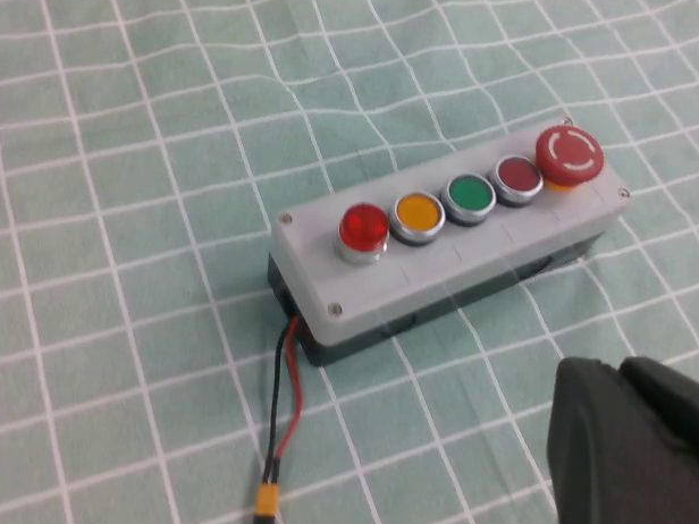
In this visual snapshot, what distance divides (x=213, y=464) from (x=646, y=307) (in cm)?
28.1

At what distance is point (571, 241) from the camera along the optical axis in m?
0.399

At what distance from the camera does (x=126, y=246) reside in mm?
407

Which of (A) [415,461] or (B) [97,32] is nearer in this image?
(A) [415,461]

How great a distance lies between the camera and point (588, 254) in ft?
1.483

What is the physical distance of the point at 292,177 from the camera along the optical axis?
447 millimetres

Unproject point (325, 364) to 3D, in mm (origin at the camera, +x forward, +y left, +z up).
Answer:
(386, 14, -58)

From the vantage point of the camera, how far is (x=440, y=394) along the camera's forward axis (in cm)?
39.0

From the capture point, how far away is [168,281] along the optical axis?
15.74 inches

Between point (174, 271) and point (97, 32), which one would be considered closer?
point (174, 271)

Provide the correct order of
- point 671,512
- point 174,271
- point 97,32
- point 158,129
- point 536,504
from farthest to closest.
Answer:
point 97,32 > point 158,129 > point 174,271 > point 536,504 > point 671,512

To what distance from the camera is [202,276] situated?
0.405m

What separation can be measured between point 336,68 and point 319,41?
0.027 metres

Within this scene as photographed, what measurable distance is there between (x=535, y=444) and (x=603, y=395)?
302 millimetres

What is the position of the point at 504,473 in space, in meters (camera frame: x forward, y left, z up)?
(0.374, -0.084, -0.115)

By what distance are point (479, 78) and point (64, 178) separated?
0.297 metres

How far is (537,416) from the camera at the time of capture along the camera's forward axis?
0.392 meters

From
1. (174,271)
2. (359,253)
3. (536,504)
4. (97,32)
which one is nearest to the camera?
(359,253)

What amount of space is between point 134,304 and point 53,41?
209 millimetres

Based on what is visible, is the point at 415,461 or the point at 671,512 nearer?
the point at 671,512

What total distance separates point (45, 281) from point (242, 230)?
114 mm

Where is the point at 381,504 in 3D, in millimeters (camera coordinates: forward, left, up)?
(357, -17, -126)

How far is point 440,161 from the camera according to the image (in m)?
0.391
